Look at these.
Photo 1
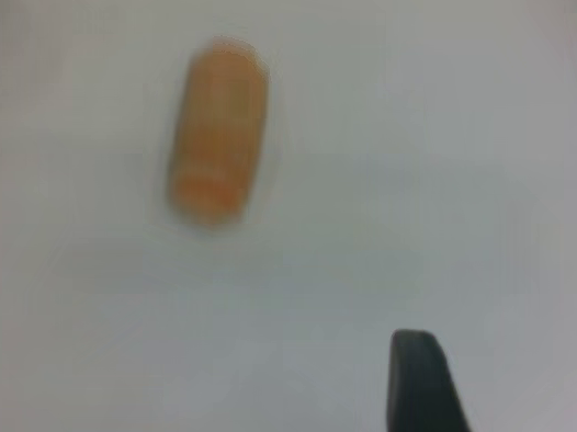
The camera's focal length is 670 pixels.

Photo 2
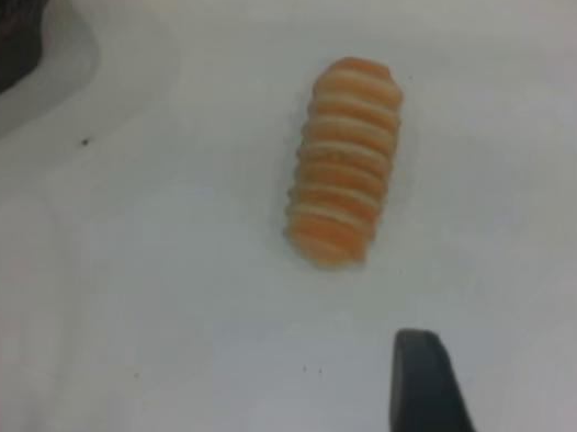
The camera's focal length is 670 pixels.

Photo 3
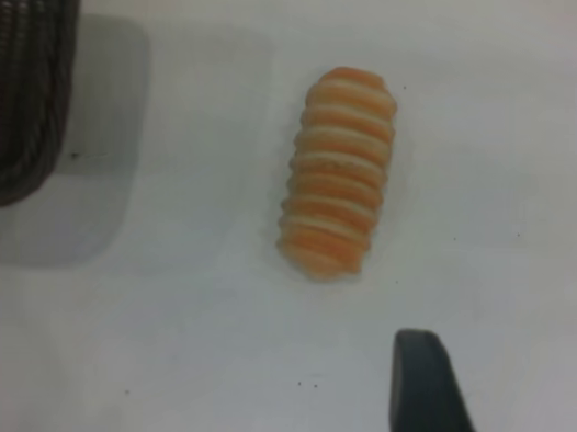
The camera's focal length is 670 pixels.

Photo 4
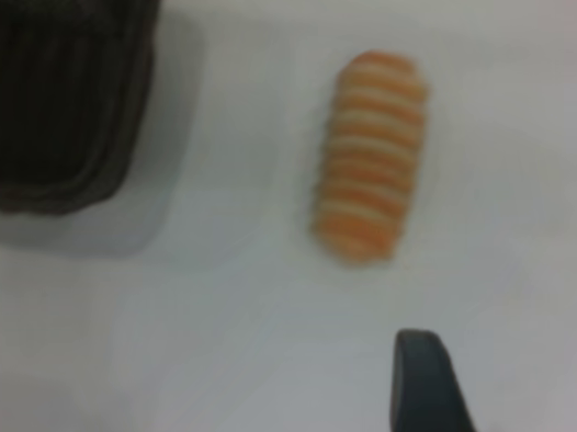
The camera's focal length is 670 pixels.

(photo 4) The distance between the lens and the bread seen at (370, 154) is 40.8 cm.
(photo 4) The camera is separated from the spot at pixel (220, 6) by 51.5 cm.
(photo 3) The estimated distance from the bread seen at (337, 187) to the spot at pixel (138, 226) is 14.4 cm.
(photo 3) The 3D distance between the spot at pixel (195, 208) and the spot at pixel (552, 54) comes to 28.3 cm.
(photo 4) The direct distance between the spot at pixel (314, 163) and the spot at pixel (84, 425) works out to 22.3 cm.
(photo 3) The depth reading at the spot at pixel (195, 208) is 46.1 cm.
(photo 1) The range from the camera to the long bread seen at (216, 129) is 46.8 cm.
